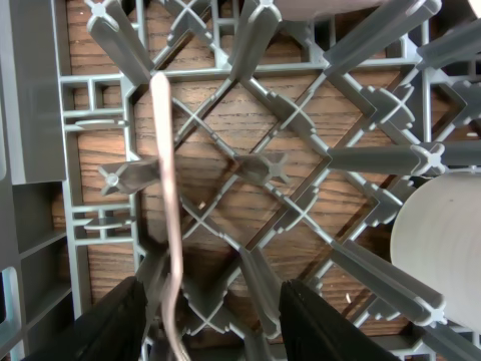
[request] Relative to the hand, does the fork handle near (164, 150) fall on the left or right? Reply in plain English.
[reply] Compared with the jaws, the fork handle near (164, 150) is off to the left.
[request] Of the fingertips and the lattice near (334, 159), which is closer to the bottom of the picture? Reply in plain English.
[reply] The fingertips are nearer the bottom of the picture than the lattice near (334, 159).
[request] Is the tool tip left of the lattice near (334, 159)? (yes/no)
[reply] yes
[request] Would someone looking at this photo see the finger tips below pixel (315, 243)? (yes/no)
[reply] Yes.
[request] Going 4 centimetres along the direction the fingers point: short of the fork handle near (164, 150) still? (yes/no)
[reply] yes
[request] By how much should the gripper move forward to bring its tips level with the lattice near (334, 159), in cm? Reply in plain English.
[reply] In the gripper's forward direction, the gap from the tips to the lattice near (334, 159) measures 8.9 centimetres.
